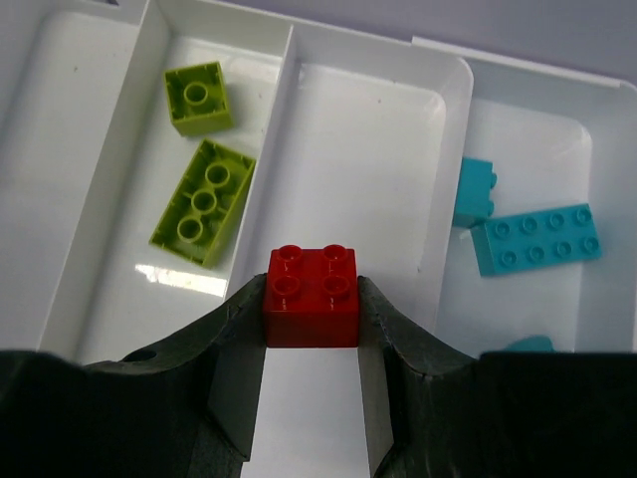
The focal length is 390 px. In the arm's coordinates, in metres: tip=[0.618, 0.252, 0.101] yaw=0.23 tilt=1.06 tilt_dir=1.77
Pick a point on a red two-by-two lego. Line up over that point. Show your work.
Red two-by-two lego: at (312, 295)
Where the gripper would land: (312, 285)
Gap right in the picture ≈ 0.000 m
Gap up in the picture ≈ -0.004 m
Picture right, in the arm's axes = (cos(yaw), sin(yaw)) = (cos(0.23), sin(0.23)) = (0.974, 0.228)
Picture up, in the arm's axes = (-sin(yaw), cos(yaw)) = (-0.228, 0.974)
Move = gap right * picture right + gap up * picture up = 0.000 * (0.974, 0.228) + (-0.004) * (-0.228, 0.974) = (0.001, -0.004) m
New position = tip + move = (0.618, 0.252) + (0.001, -0.004) = (0.619, 0.248) m
Length of the move = sqrt(0.001^2 + (-0.004)^2) = 0.004 m
Lined up to begin with (within 0.02 m)? 0.004 < 0.02, so yes
